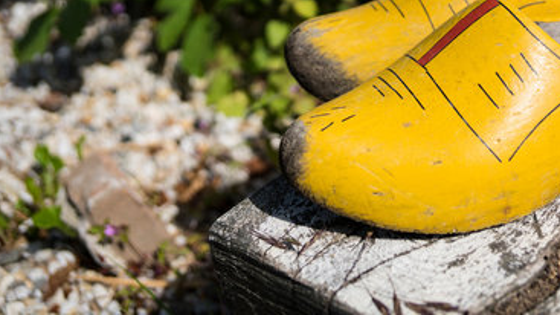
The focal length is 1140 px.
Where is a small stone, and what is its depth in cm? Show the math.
Pixel: (113, 208)
Edge pixels: (80, 162), (150, 254)
Size in pixels = √((150 - 80)² + (254 - 162)²) = 116 px
Actual size ≈ 8.7 cm
Distance from the camera = focal length × actual size / size in pixels = 1140 × 8.7 / 116 = 85.5 cm
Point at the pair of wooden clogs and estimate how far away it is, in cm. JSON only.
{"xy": [495, 84], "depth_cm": 64.7}
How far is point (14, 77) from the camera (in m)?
1.08
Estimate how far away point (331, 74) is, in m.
0.72
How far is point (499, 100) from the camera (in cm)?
64.4
